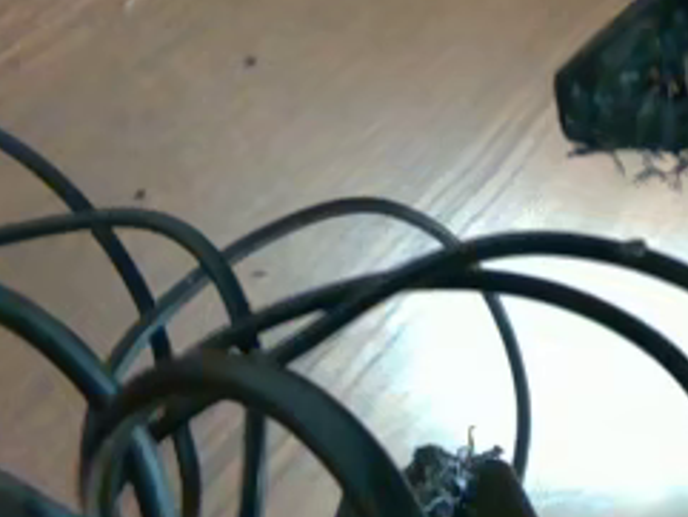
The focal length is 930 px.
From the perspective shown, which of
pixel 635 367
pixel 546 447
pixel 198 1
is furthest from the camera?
pixel 635 367

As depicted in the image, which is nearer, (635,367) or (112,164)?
(112,164)

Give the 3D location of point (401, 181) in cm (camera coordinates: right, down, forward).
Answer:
(2.7, -3.5, 41.2)

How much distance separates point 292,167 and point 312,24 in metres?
0.065

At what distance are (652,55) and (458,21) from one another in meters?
0.285

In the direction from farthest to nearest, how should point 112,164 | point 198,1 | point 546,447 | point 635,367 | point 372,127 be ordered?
point 635,367, point 546,447, point 372,127, point 198,1, point 112,164

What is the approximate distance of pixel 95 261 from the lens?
0.340 metres

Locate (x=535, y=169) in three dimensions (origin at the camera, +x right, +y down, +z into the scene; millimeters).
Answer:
(97, -44, 457)

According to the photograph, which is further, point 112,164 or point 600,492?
point 600,492

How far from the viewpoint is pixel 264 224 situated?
1.233ft

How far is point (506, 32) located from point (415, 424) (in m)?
0.199

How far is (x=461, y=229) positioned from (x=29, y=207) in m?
0.186

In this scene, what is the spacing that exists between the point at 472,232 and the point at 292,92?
0.353 ft

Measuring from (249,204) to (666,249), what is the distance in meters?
0.252

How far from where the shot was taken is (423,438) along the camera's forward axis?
1.323 ft

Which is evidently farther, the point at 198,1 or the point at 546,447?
the point at 546,447

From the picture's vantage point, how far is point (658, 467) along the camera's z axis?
47.7cm

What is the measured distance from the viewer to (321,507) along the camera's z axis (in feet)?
1.229

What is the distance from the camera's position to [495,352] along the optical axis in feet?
1.408

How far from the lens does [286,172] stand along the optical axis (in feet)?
1.259

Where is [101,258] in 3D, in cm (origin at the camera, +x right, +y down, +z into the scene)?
(-8.3, -0.1, 34.1)

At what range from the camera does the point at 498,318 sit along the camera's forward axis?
1.416 ft

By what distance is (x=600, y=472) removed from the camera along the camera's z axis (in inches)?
17.93
